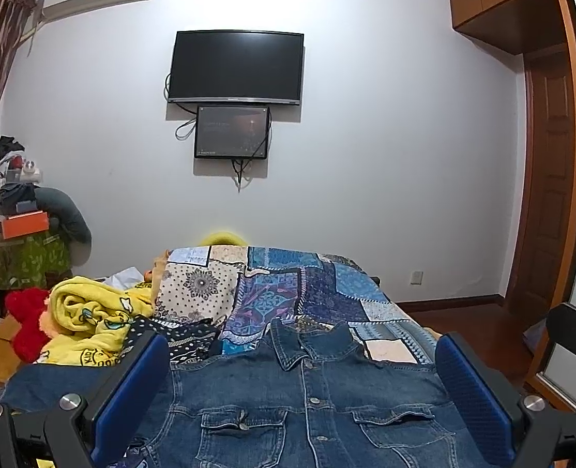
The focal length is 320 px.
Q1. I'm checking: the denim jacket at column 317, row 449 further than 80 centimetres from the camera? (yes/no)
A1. No

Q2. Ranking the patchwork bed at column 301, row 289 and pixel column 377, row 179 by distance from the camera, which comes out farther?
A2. Probably pixel column 377, row 179.

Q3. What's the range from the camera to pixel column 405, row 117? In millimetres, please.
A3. That's 1772 millimetres.

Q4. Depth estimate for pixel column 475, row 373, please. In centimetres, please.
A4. Roughly 7.7 centimetres.

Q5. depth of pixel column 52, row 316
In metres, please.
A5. About 0.577 metres.

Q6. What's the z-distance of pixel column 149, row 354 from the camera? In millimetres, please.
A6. I'd estimate 94 millimetres.

